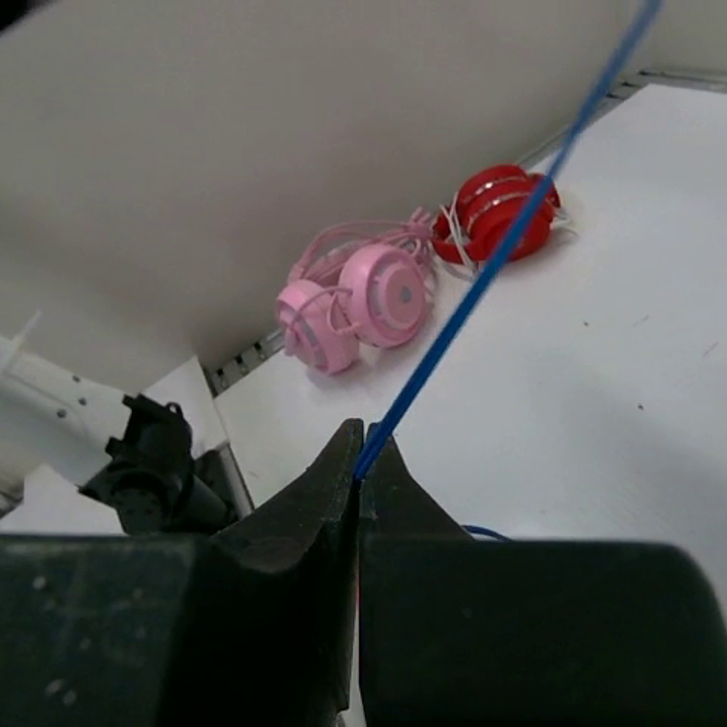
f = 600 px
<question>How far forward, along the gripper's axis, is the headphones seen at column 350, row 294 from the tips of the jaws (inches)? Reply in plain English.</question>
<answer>The approach depth from the fingertips to the headphones seen at column 350, row 294 is about 13.1 in.</answer>
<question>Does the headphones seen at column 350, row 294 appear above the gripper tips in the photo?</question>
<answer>Yes.</answer>
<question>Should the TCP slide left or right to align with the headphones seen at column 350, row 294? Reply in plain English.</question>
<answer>From the hand's current position, the headphones seen at column 350, row 294 is to the left.</answer>
